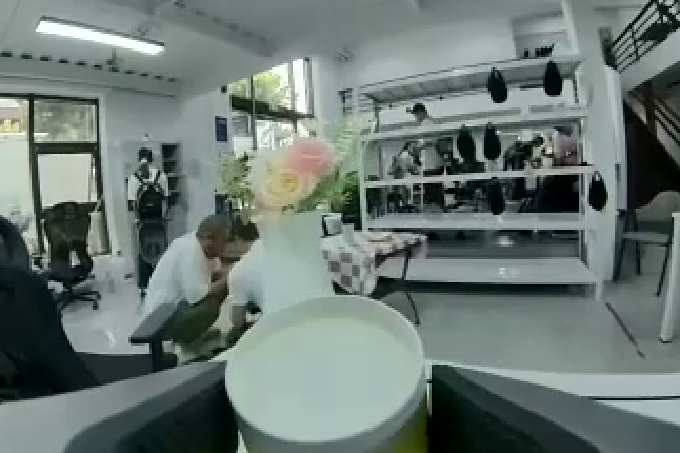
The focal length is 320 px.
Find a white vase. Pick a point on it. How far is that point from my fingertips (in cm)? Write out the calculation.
Where the fingertips would meet: pixel (316, 361), depth ≈ 10.7 cm
White vase: pixel (295, 272), depth ≈ 33.3 cm
Forward = object depth - fingertip depth = 33.3 - 10.7 = 22.6 cm
Right of the fingertips ≈ -3.6 cm
Down from the fingertips ≈ 1.2 cm
Distance = √(forward² + right² + down²) = √(22.6² + (-3.6)² + 1.2²) = 22.9 cm
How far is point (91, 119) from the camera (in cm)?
374.1
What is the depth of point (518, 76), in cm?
230.6
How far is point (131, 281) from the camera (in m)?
3.669
